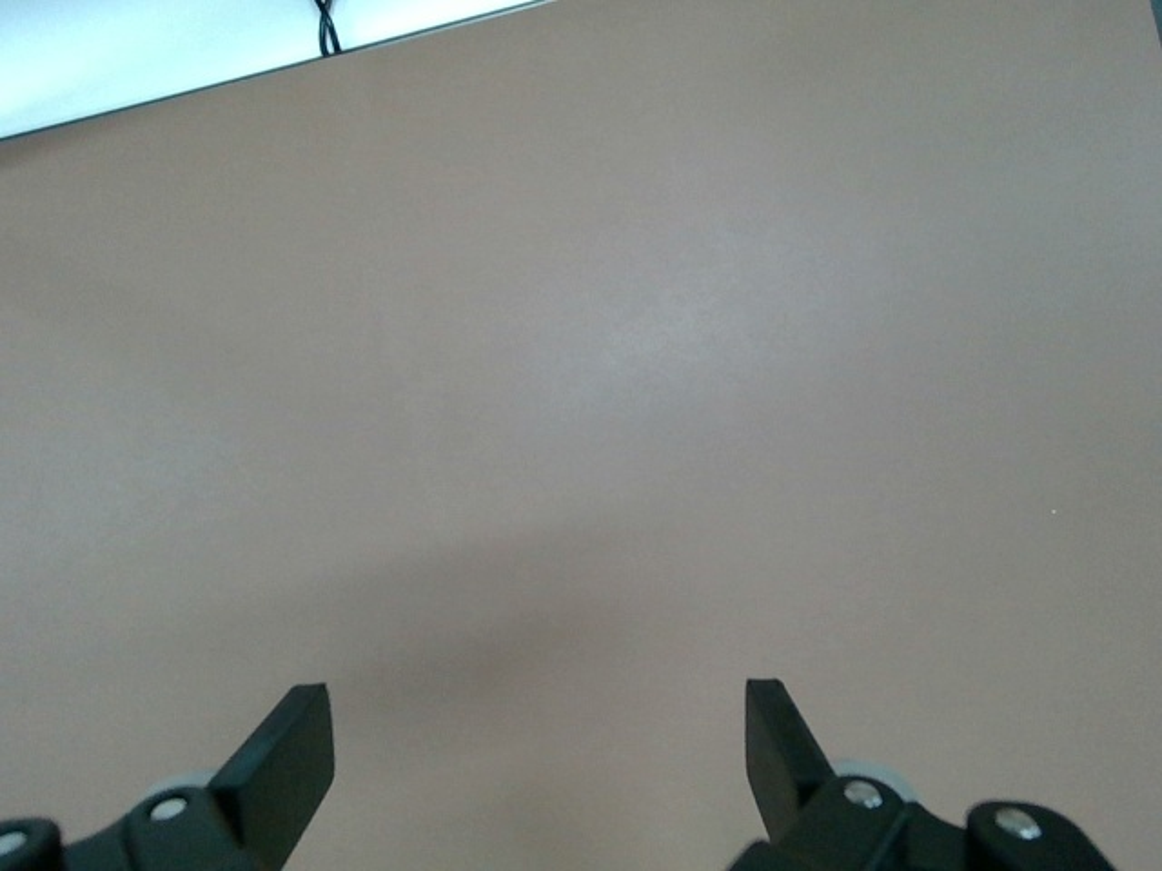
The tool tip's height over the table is 0.49 metres.
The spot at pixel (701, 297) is 0.00 metres above the table.
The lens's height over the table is 0.65 metres.
